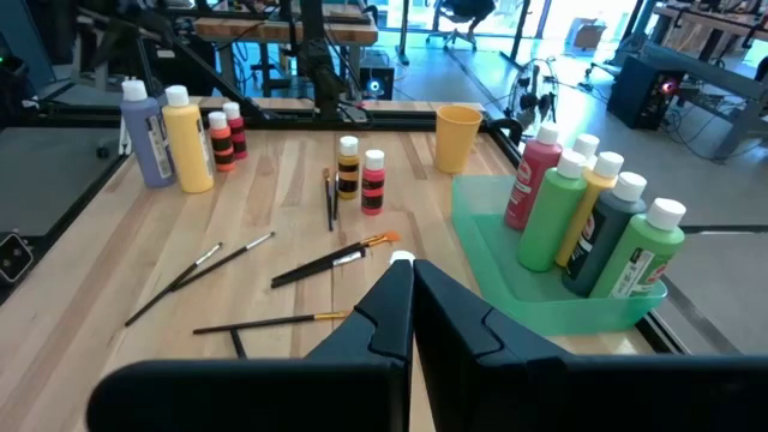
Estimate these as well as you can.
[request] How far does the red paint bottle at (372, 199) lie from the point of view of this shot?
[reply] 58.2 centimeters
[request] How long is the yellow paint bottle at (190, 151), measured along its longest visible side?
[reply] 16.1 centimeters
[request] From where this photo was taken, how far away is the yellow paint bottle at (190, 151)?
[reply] 57.7 centimeters
